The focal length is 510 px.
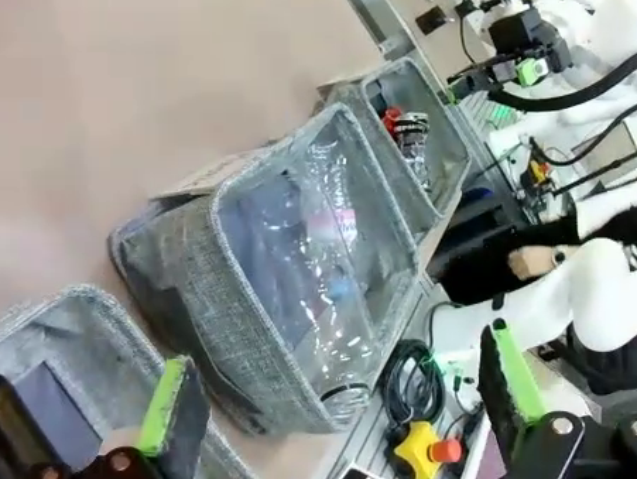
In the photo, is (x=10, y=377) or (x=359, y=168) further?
(x=359, y=168)

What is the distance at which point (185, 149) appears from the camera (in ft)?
1.590

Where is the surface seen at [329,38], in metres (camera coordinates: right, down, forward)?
(0.019, -0.337, 0.819)

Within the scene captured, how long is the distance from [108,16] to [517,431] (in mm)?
519

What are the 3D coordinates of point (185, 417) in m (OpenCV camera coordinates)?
(-0.033, 0.045, 0.121)

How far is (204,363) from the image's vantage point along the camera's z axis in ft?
1.265

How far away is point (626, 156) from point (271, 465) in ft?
7.897

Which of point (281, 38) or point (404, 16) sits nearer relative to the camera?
point (281, 38)

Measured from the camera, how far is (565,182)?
7.317 ft

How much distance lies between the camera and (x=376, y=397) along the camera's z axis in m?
0.792

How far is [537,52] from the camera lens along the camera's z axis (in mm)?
531

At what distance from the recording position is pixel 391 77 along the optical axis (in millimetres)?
874

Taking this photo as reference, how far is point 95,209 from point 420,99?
0.656 m

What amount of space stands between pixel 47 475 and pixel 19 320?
0.185 metres

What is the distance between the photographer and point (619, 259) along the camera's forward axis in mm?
760

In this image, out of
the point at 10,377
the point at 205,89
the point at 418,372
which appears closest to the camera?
the point at 10,377

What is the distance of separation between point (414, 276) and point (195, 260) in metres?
0.301

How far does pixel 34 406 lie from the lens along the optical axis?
0.290 m

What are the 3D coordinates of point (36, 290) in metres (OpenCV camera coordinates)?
(-0.200, 0.037, 0.324)

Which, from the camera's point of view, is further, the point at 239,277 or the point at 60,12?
the point at 60,12

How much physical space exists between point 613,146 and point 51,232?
2487 millimetres

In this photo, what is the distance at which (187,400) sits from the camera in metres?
0.126

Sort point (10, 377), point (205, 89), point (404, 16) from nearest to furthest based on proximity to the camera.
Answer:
1. point (10, 377)
2. point (205, 89)
3. point (404, 16)
